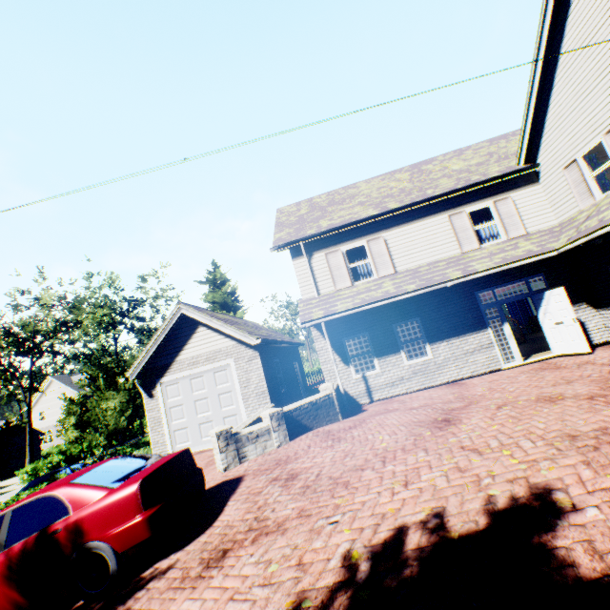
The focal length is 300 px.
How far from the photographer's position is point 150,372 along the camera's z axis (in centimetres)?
1293

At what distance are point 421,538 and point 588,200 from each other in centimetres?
1204

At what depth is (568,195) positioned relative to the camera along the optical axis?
10594 millimetres

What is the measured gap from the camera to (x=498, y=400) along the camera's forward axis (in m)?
7.04

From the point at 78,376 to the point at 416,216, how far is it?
60887 millimetres

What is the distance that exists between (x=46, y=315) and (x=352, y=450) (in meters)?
30.1

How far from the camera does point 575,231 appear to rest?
9.66m

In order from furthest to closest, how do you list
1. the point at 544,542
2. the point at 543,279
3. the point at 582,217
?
the point at 543,279
the point at 582,217
the point at 544,542

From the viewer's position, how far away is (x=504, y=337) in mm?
16469

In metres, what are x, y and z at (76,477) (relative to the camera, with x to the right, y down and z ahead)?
(-3.49, 2.64, 4.66)

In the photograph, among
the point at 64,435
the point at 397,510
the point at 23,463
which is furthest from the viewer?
the point at 23,463

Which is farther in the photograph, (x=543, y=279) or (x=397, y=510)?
(x=543, y=279)

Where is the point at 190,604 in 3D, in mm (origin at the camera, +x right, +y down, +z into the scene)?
(-1161, 3029, 3082)

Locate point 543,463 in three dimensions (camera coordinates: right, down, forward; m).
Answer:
(2.84, 1.89, 3.63)

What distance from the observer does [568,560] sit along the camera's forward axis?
2.26 m

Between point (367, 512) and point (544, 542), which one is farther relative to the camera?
point (367, 512)

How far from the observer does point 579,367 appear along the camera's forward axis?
8.48m

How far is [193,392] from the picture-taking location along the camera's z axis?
41.3 feet

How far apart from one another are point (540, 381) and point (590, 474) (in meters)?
5.74

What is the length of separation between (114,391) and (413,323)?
1840cm

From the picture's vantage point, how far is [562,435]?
420 centimetres

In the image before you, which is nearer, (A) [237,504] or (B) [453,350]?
(A) [237,504]

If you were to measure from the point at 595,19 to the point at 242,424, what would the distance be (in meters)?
14.6
